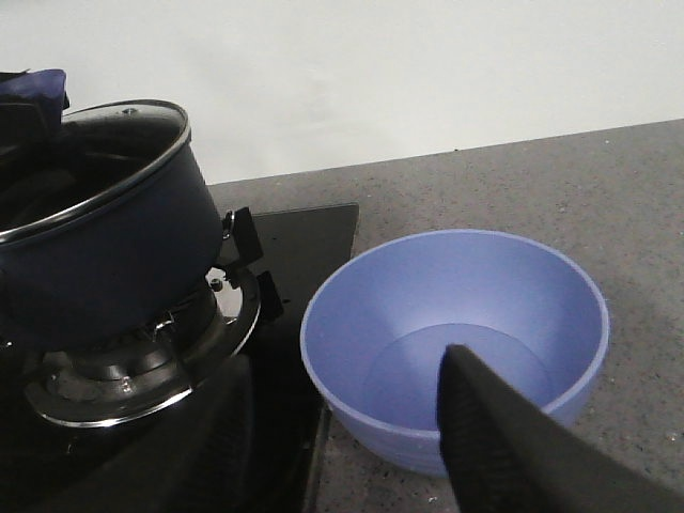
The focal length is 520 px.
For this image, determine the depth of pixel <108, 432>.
About 33.1 centimeters.
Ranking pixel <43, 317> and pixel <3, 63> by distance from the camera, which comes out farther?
Pixel <3, 63>.
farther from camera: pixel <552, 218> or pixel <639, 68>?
Pixel <639, 68>.
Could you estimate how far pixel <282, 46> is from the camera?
About 54.4 centimeters.
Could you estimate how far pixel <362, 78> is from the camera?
About 55.8 centimeters.
